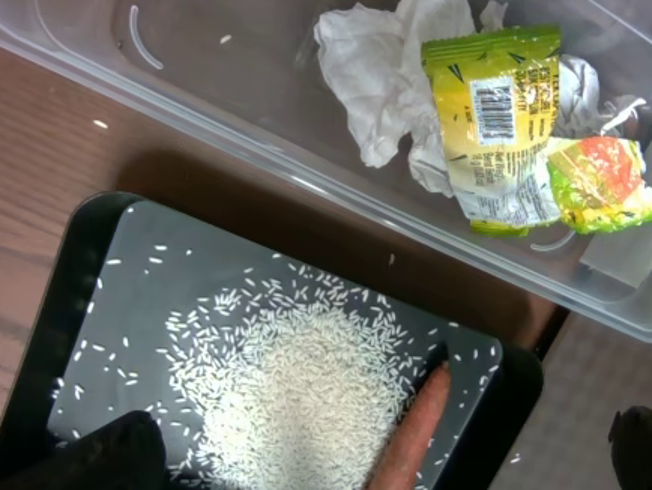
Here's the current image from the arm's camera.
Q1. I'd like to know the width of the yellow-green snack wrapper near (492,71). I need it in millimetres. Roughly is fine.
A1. roughly 50 mm

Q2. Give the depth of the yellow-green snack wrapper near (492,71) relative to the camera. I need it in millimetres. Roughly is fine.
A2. roughly 203 mm

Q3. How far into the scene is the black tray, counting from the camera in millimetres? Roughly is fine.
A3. roughly 266 mm

